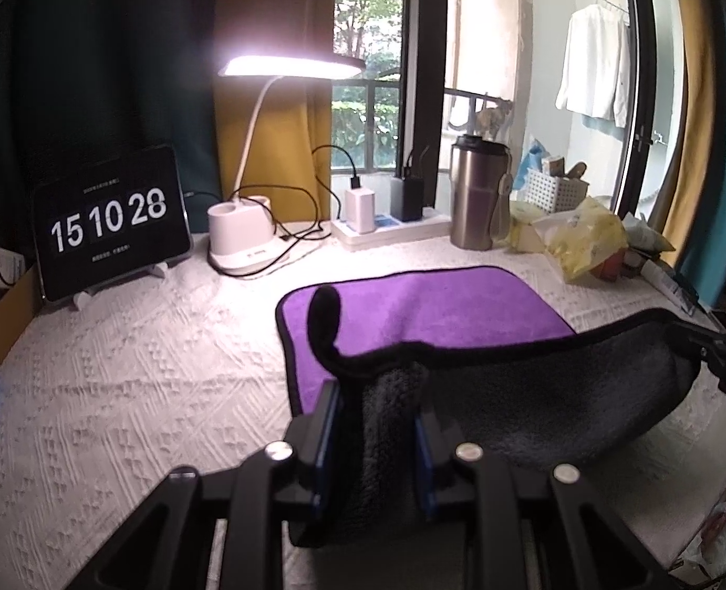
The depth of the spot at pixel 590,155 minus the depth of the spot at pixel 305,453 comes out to 160.8 centimetres.
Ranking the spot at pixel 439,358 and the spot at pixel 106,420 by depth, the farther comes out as the spot at pixel 106,420.
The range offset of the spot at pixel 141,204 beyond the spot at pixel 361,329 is 7.4 centimetres.
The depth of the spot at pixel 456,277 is 38.0 centimetres.
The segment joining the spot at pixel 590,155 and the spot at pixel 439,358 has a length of 242.3 centimetres.
